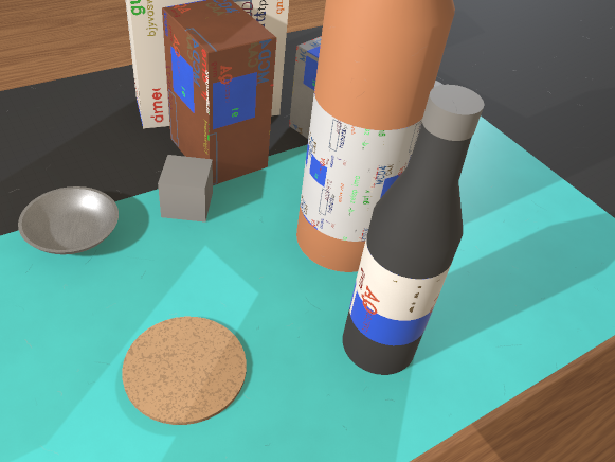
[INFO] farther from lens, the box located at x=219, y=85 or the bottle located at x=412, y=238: The box.
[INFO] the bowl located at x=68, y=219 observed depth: 54.9 centimetres.
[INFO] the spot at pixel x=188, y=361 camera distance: 45.7 centimetres.
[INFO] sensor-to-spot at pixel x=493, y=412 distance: 122.4 centimetres.
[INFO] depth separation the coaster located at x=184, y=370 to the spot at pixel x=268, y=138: 15.8 centimetres.
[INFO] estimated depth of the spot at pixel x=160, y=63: 61.6 centimetres.
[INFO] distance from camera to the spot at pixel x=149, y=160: 62.8 centimetres.
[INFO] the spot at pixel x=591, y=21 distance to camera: 99.0 centimetres.
